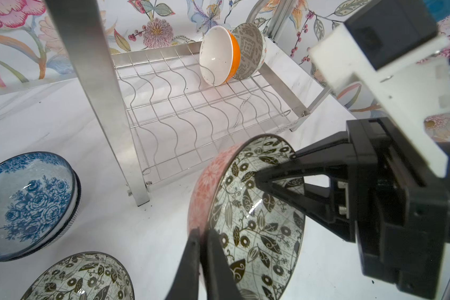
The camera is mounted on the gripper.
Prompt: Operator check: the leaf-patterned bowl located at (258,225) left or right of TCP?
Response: Right.

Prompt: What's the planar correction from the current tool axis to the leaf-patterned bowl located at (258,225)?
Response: Right by 4.8 cm, down by 4.7 cm.

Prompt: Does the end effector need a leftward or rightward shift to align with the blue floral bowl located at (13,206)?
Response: Left.

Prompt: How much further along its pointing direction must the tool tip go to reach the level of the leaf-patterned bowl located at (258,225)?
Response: 4.6 cm.

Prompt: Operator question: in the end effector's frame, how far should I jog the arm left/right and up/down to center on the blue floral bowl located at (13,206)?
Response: Left by 25.1 cm, down by 9.3 cm.

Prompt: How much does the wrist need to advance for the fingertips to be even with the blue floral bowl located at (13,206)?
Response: 11.1 cm.

